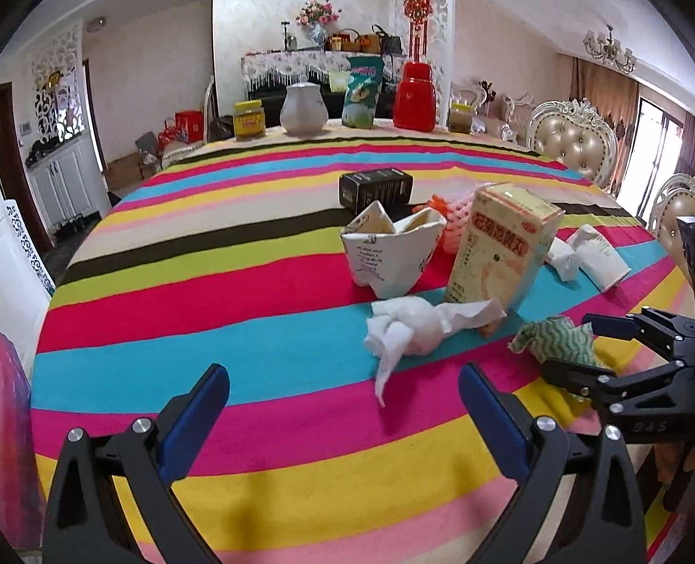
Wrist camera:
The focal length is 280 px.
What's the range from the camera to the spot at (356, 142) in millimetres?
589 millimeters
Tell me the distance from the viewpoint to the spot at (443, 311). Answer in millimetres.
171 millimeters
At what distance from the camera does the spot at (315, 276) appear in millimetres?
233 millimeters
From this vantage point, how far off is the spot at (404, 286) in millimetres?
208 millimeters
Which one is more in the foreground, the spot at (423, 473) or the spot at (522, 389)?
the spot at (423, 473)
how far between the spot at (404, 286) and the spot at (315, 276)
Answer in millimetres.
74 millimeters
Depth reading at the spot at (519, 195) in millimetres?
147 millimeters
